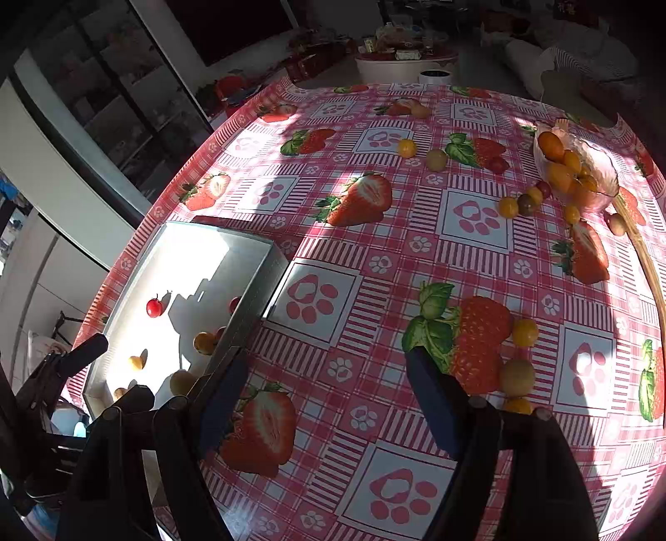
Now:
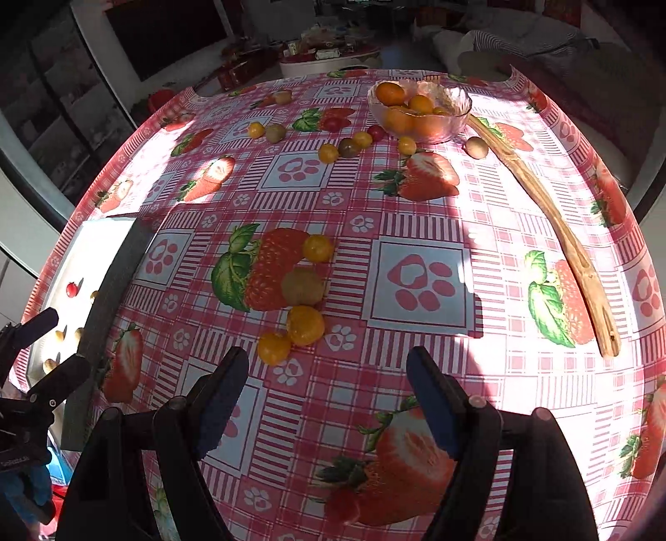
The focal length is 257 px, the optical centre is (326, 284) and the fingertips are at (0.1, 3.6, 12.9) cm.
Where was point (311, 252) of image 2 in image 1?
[524, 336]
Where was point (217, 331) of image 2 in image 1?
[417, 413]
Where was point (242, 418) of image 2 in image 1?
[438, 496]
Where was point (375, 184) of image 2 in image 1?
[554, 258]
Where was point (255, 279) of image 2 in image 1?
[460, 356]
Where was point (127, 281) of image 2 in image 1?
[256, 322]
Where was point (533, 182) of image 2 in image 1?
[651, 267]
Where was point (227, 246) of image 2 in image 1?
[418, 308]
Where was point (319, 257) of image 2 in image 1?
[527, 342]
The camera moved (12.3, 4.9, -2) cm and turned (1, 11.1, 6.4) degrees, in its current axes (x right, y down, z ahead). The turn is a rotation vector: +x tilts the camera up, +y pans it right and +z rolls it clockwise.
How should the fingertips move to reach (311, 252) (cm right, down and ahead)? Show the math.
Match in image 1: (524, 336)
Lens distortion: too large to triangulate
Depth by eye ≈ 17.9 cm
Right of the camera = (x - centre x) · depth / focal length = (311 - 326) · 17.9 / 257 = -1.0 cm
Down from the camera = (y - centre y) · depth / focal length = (252 - 284) · 17.9 / 257 = -2.2 cm
Offset = (right, down, depth) - fingertips = (-1.0, -2.2, 17.9) - (0.1, 3.6, 12.9) = (-1.1, -5.8, 5.0) cm
Between the fingers? no
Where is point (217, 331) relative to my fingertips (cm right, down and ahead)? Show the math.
Match in image 1: (417, 413)
Lens distortion: too large to triangulate
Depth by eye ≈ 17.8 cm
Right of the camera ≈ -8.1 cm
Down from the camera ≈ 3.5 cm
Offset = (right, down, depth) - fingertips = (-8.1, 3.5, 17.8) - (0.1, 3.6, 12.9) = (-8.2, -0.1, 4.9) cm
Between the fingers? no
